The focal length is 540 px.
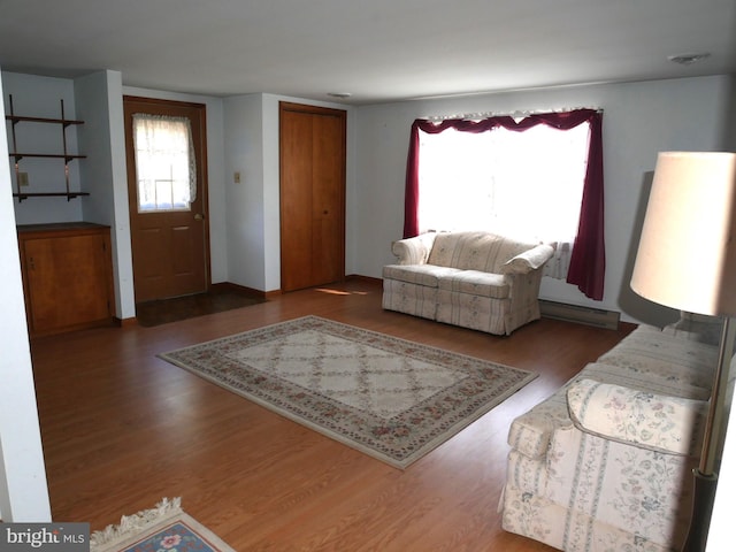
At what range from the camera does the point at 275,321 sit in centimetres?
526

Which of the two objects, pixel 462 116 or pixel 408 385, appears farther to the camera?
pixel 462 116

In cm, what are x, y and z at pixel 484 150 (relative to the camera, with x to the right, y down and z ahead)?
(127, -137, 582)

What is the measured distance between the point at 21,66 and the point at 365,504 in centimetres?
459

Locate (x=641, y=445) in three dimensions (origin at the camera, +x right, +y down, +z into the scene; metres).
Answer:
(0.92, 0.57, 1.80)

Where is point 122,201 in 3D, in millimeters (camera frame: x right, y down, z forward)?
(-2254, -681, 4922)

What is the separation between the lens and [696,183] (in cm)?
121

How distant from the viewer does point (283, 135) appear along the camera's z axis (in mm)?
6156

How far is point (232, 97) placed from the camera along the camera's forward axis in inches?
245

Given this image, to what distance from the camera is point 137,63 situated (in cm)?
437

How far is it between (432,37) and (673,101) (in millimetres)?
2634

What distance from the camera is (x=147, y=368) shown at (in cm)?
399

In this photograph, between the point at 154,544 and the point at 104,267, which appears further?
the point at 104,267

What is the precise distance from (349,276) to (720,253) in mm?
6243

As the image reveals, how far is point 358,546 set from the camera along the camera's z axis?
2141 mm

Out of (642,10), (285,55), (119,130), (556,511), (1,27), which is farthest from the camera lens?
(119,130)

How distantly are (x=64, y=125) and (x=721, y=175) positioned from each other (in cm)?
563

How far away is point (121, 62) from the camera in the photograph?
170 inches

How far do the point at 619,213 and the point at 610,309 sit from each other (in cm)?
93

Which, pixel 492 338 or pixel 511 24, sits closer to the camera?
pixel 511 24

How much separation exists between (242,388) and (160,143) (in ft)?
11.7

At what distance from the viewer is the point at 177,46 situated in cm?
370

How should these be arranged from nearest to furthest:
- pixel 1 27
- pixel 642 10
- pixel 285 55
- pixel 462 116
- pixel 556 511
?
1. pixel 556 511
2. pixel 642 10
3. pixel 1 27
4. pixel 285 55
5. pixel 462 116
